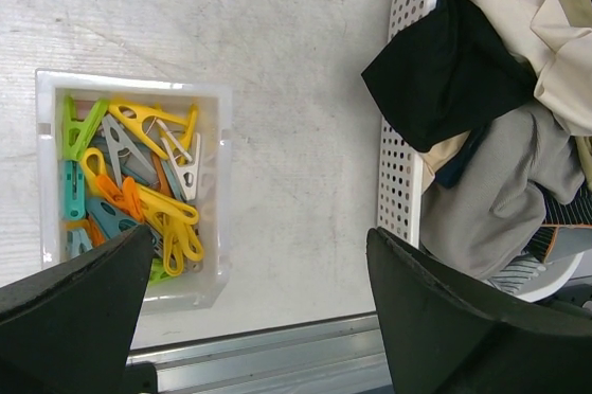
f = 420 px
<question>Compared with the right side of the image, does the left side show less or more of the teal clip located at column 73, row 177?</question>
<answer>more</answer>
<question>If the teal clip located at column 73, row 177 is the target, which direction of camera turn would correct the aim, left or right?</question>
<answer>left</answer>
